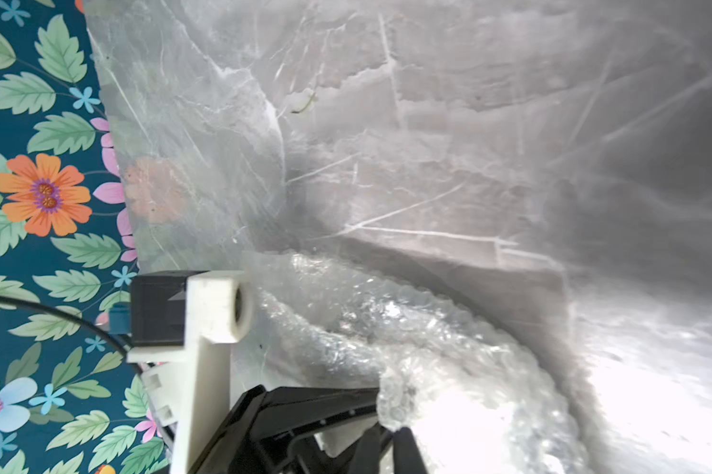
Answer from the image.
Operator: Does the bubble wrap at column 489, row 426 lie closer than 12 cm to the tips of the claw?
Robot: yes
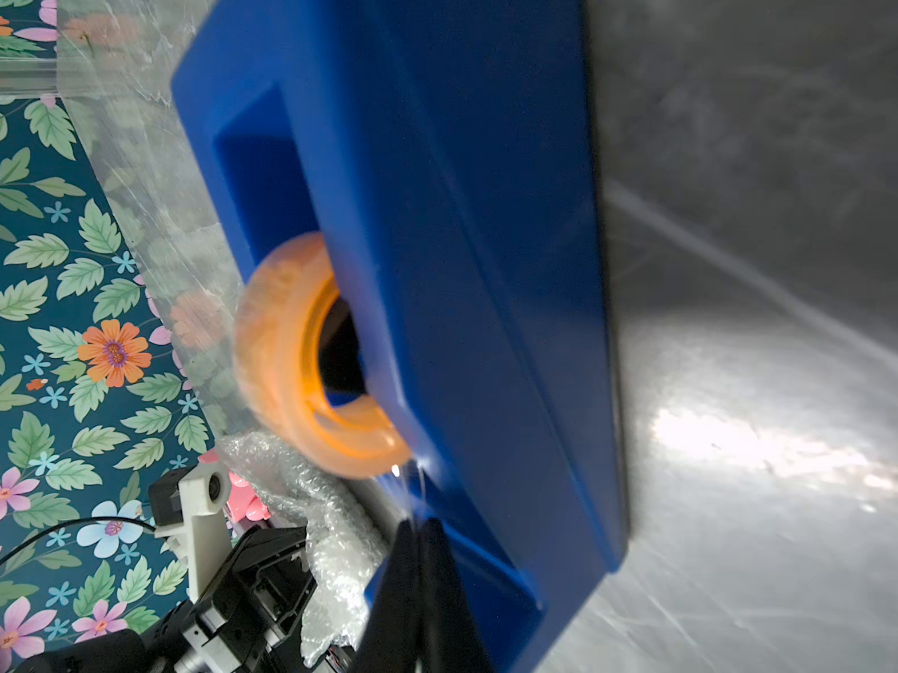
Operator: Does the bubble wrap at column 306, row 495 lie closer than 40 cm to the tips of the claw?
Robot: yes
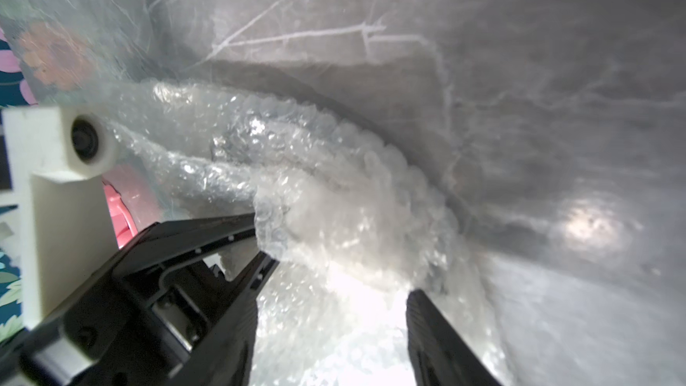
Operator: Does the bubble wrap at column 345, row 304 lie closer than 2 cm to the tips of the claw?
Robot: no
